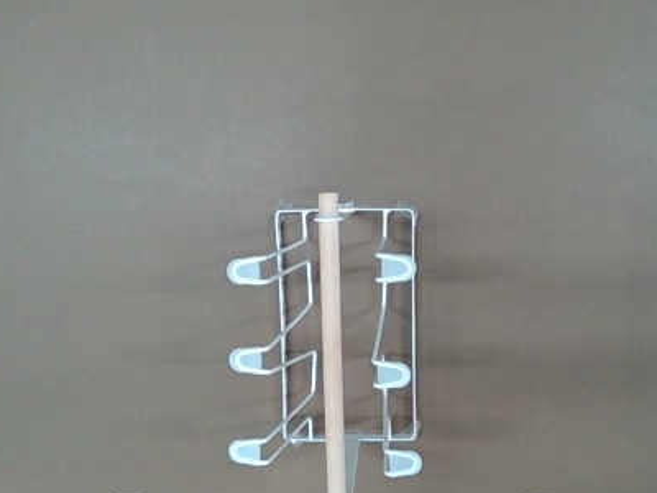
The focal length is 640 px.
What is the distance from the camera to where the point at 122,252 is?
0.642 m

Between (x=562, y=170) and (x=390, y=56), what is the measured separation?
0.193 m

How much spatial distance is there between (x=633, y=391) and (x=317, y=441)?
0.317m

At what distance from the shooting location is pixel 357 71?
0.605 metres

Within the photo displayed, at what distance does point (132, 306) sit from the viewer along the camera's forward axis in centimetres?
64.5

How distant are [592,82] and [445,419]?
0.350 metres

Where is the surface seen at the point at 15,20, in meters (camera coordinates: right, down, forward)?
(-0.292, -0.210, 0.636)

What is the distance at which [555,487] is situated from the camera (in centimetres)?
61.3

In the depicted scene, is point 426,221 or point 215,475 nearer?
point 426,221

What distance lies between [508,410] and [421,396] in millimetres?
88

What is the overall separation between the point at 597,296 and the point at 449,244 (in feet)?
0.500

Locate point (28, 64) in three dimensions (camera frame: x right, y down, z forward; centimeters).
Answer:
(-28.2, -17.0, 63.8)

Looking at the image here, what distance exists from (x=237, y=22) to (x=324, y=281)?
29.9cm

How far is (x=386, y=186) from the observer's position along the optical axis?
61.0 cm

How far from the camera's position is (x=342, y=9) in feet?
1.978

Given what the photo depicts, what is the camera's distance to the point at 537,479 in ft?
2.015

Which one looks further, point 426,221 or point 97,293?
point 97,293

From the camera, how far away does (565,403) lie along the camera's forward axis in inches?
23.85

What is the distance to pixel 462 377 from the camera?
0.615 m

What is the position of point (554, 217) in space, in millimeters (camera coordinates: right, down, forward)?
(215, -27, 594)
